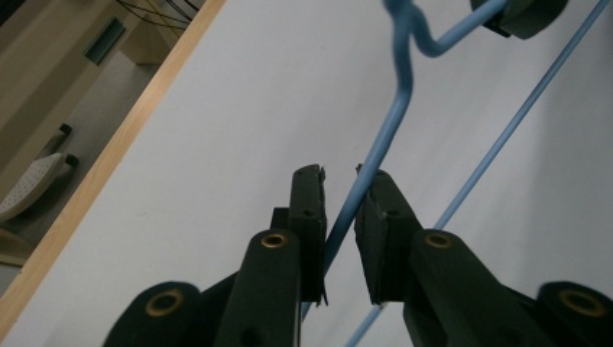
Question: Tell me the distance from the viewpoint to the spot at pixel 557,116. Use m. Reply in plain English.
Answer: From the viewpoint of this photo, the spot at pixel 557,116 is 0.214 m away.

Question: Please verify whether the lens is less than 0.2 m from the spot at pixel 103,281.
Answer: no

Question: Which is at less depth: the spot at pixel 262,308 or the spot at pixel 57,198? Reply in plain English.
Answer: The spot at pixel 262,308 and the spot at pixel 57,198 differ in depth, and the closer of them is the spot at pixel 262,308.

